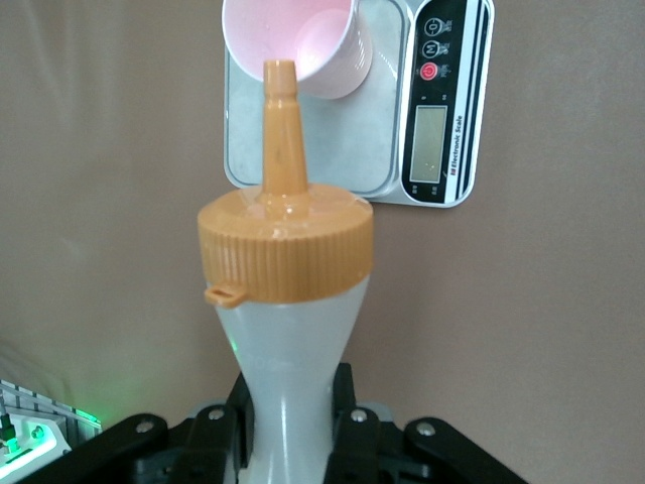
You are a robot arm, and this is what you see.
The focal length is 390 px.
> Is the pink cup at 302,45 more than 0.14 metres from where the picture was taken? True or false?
true
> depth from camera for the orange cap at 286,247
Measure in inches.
about 3.7 inches
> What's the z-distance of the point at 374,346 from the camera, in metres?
about 0.344 metres
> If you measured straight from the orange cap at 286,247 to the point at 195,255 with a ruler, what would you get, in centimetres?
about 33.4 centimetres
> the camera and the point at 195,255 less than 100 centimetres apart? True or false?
true
